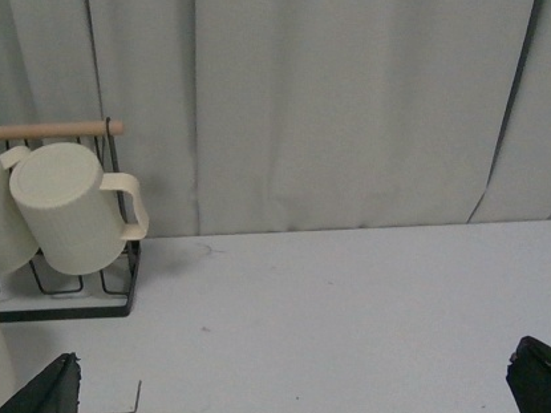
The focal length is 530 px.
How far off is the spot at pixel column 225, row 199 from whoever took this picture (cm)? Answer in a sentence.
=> Relative to the camera, the spot at pixel column 225, row 199 sits at a depth of 61.9 cm.
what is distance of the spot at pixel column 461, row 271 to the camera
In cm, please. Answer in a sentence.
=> From the viewpoint of this photo, the spot at pixel column 461, row 271 is 59.4 cm away.
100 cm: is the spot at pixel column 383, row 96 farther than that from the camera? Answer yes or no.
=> No
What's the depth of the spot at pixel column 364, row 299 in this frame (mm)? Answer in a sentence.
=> From the viewpoint of this photo, the spot at pixel column 364, row 299 is 545 mm away.
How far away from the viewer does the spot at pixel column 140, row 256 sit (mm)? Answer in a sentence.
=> The spot at pixel column 140, row 256 lies at roughly 604 mm from the camera.
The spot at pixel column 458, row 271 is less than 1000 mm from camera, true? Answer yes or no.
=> Yes
